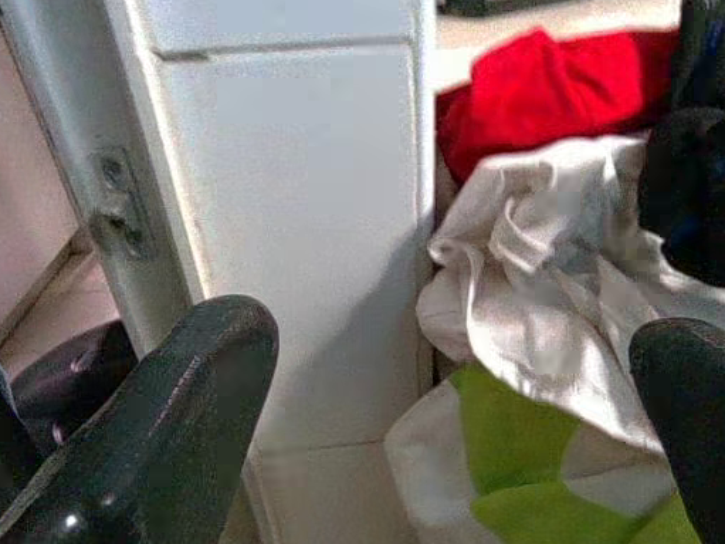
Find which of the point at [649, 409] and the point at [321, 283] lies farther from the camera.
Farther: the point at [321, 283]

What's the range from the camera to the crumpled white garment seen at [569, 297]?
Its depth is about 0.279 m.

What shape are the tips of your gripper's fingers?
Rounded

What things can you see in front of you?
I can see a pile of red, white, green and dark fabric, white tiles, a metal frame and my black gripper fingers.

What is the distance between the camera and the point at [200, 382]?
0.073 m or so.

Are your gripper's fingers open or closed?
Open

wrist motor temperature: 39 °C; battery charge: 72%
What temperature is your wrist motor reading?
My wrist motor is reading 39 °C.

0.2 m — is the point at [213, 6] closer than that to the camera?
no

